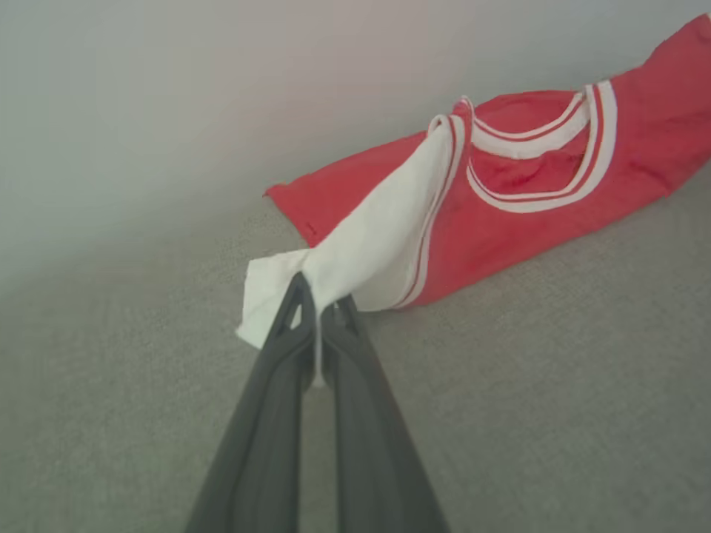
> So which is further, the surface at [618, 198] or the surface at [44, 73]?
The surface at [44, 73].
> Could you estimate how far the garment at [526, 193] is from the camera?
Approx. 262mm.
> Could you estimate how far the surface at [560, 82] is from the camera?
Approx. 541mm.
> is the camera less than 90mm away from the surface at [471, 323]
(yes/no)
No.
